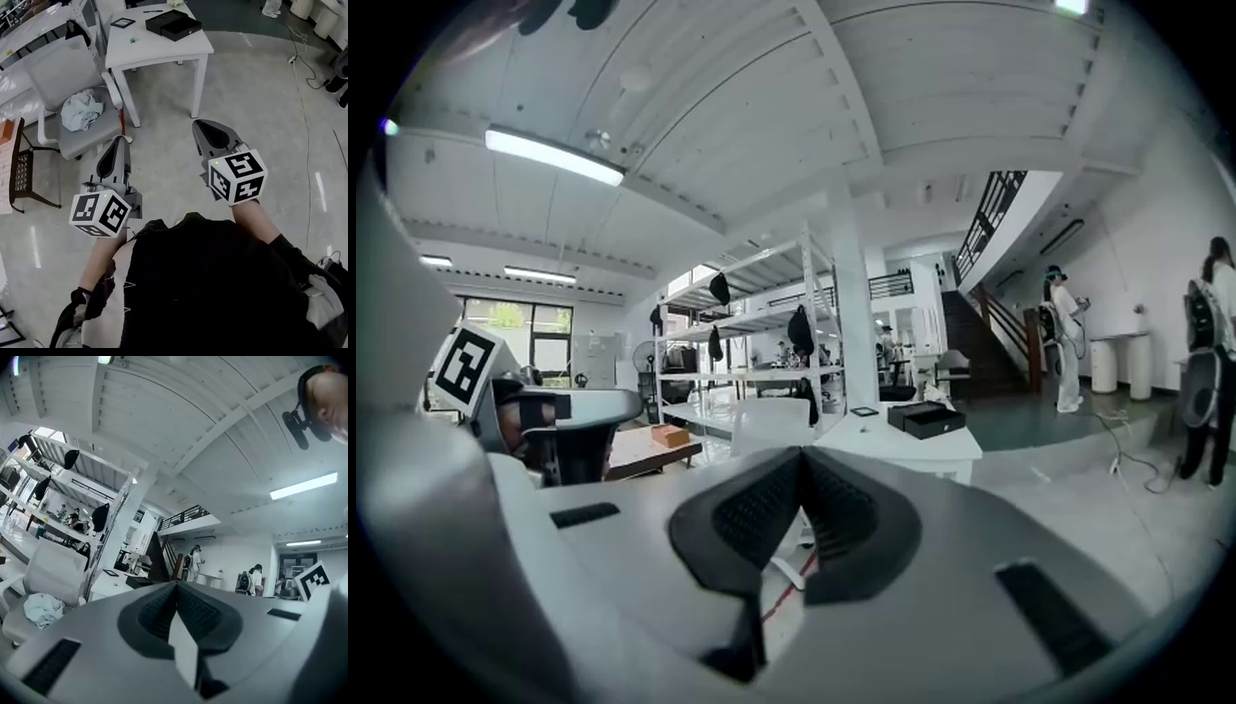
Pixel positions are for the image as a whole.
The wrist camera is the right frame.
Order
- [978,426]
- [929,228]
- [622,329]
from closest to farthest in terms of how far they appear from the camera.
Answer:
[978,426] < [622,329] < [929,228]

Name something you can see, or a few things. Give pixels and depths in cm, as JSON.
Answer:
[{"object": "desk", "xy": [907, 444], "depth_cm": 65.7}]

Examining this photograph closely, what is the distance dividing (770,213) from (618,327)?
14.071 ft

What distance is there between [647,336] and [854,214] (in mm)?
5146

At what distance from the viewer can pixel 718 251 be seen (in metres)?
2.442

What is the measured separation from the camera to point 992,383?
2933mm

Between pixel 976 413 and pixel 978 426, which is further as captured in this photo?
pixel 976 413

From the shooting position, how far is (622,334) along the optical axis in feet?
12.318

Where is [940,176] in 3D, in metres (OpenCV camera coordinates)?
(1.228, -1.493, 1.305)

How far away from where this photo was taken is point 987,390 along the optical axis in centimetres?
290.5

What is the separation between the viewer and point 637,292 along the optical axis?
12.214ft

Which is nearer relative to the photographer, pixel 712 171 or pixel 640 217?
pixel 712 171

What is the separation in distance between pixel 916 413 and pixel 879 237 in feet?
19.810

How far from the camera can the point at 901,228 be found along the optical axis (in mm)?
4815

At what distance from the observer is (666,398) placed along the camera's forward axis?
2371 mm

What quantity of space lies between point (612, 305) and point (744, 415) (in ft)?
15.917

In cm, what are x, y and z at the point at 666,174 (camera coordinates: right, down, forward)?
(-127.8, -161.8, 139.4)

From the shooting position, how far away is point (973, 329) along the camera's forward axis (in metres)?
3.848
